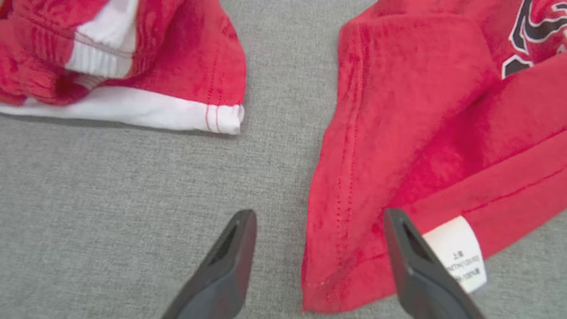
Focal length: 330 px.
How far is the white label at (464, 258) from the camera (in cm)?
13.1
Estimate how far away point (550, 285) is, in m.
0.15
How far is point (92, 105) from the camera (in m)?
0.16
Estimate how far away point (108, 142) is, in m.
0.17
